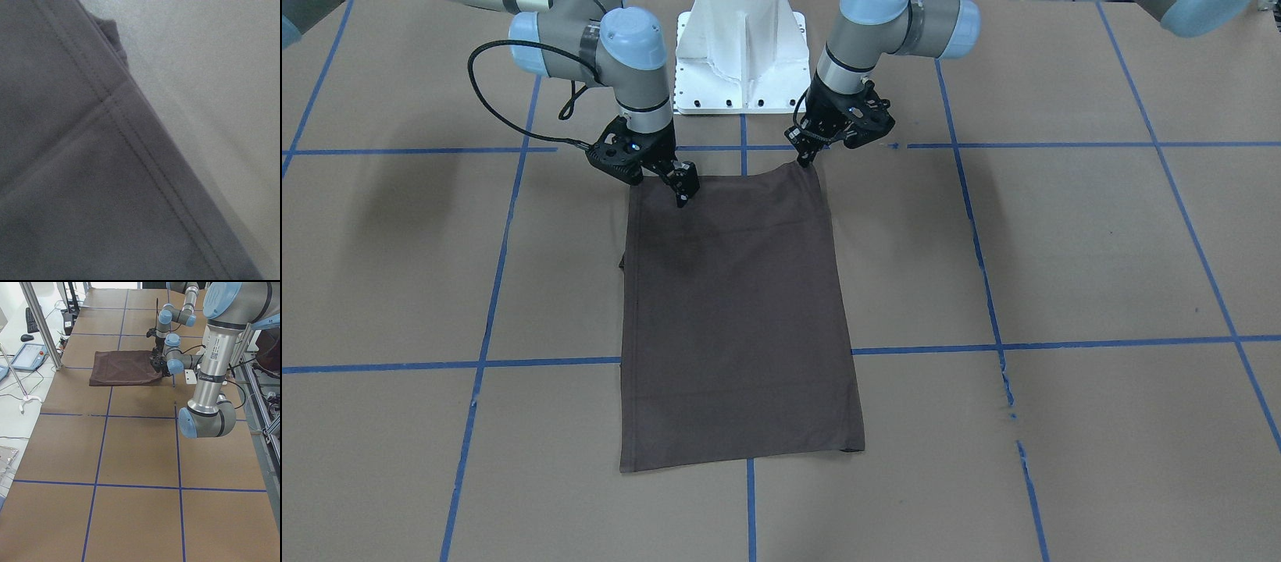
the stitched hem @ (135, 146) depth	149 millimeters.
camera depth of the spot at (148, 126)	150 millimeters.
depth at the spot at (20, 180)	145 millimeters.
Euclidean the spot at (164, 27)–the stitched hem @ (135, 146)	72 millimeters.
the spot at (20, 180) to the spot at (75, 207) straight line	34 millimeters.
